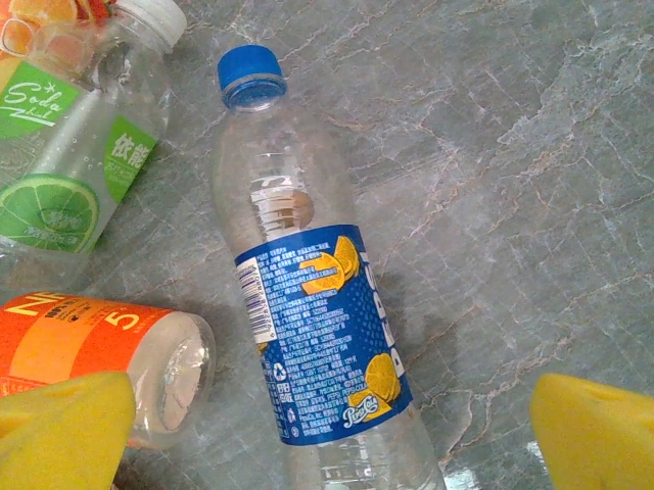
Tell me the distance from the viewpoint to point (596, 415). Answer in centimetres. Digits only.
7.3
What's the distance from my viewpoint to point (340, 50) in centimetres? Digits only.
22.5
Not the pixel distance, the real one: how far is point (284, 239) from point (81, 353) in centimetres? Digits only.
9.4
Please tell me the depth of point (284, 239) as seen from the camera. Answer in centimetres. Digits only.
15.0
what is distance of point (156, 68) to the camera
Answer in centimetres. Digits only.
20.3
